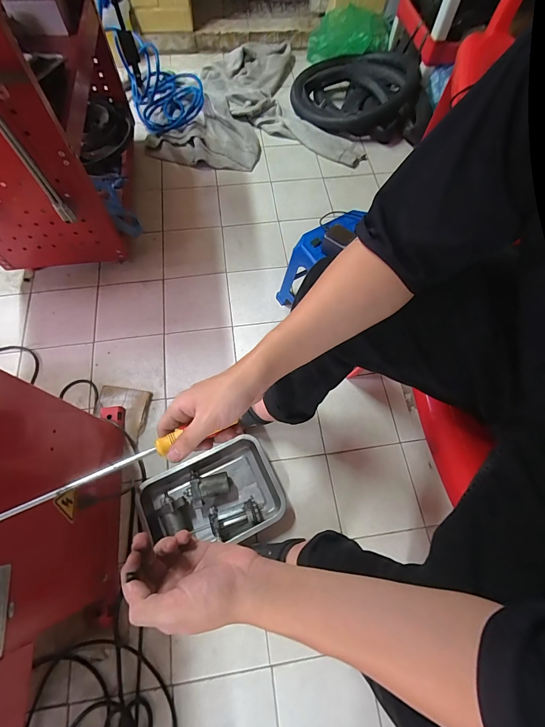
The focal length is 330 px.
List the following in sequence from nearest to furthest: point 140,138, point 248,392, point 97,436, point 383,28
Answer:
point 248,392, point 97,436, point 140,138, point 383,28

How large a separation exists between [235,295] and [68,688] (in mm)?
1000

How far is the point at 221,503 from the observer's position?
31.65 inches

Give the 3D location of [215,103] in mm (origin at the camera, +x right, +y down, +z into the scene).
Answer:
(-245, -1114, 1419)

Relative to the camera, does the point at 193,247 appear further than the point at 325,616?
Yes

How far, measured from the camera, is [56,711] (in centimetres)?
65.8

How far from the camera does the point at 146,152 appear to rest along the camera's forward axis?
133.9 cm

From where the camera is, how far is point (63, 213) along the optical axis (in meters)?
0.803

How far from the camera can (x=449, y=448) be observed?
0.498 metres

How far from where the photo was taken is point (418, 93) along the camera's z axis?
1396 millimetres

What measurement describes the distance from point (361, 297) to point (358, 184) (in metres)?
1.169

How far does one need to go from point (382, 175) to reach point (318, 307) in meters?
1.264

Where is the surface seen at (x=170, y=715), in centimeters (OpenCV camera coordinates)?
(-19.9, 69.0, 65.0)

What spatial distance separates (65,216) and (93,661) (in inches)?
39.07

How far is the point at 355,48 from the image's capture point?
1.573 m

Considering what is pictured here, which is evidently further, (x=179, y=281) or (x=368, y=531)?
(x=179, y=281)

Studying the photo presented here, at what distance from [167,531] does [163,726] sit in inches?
13.38

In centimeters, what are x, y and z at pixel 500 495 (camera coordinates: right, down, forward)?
(25.3, 14.6, 36.7)

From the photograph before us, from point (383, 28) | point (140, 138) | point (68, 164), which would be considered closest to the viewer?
point (68, 164)

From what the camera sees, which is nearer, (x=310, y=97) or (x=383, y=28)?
(x=310, y=97)

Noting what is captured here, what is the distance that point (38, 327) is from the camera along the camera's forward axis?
3.283 feet

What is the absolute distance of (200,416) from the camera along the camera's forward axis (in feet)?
1.057

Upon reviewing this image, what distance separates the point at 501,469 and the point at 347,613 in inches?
10.30
